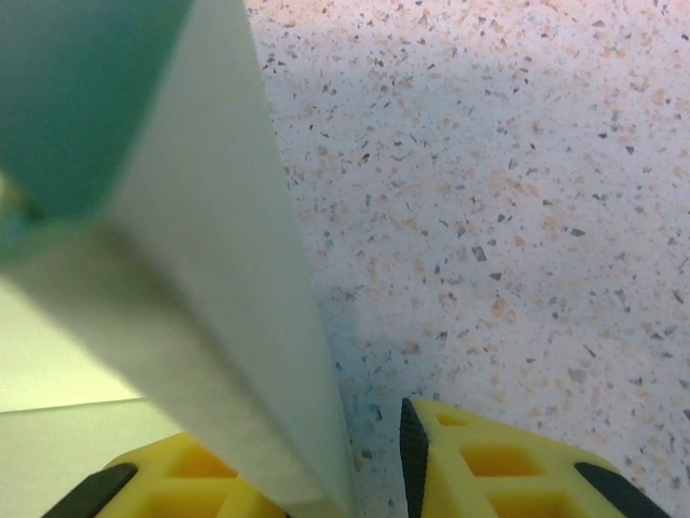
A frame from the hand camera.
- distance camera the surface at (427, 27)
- around 14.0 cm
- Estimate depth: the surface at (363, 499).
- around 10.6 cm
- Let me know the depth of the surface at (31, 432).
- around 11.8 cm
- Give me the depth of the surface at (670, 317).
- around 11.0 cm
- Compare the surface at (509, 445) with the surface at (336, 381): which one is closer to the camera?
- the surface at (509, 445)
